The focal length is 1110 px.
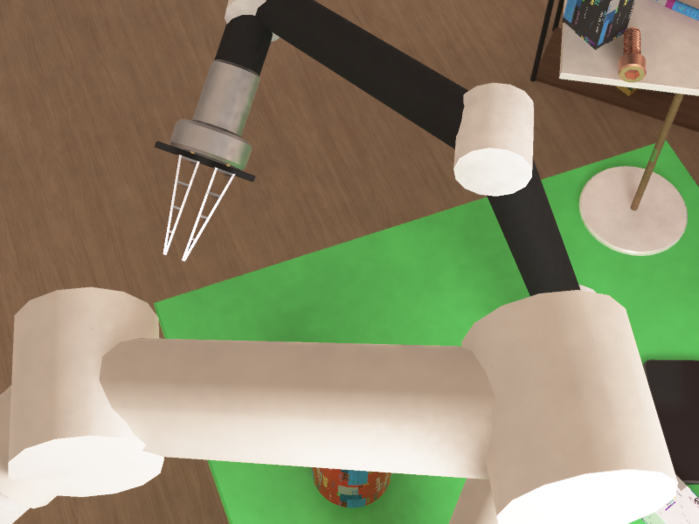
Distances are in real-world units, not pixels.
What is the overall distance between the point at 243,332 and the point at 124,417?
573 mm

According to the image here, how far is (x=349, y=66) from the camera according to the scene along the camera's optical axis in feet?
3.021

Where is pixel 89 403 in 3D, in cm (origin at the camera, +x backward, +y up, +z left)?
(-65.4, -8.4, 15.3)

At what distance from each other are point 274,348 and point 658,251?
2.506 ft

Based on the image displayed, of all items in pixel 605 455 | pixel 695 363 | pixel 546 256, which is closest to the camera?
pixel 605 455

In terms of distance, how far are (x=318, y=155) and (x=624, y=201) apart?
1.245 m

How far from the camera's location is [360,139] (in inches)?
99.23

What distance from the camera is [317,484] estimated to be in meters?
1.114

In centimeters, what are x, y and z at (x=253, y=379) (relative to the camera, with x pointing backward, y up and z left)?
(-63.0, -6.7, 5.4)

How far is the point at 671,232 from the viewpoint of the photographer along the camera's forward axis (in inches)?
51.29

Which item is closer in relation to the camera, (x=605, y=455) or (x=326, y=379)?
(x=605, y=455)

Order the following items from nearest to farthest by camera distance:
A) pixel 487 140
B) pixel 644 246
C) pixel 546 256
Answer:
pixel 487 140 < pixel 546 256 < pixel 644 246

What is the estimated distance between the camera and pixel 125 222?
2386mm

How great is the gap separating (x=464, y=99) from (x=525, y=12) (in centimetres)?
199.8

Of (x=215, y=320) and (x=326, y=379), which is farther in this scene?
(x=215, y=320)

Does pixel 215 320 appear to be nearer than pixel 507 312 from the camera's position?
No

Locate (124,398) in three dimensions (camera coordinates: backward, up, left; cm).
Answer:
(-65.6, -8.1, 13.3)

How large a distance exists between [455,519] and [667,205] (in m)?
0.711

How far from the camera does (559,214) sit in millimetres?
1324

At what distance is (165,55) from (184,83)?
10.2 cm

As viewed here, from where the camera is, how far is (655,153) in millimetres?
1227

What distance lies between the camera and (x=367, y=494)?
1.093 m

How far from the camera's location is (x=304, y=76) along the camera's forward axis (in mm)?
2620
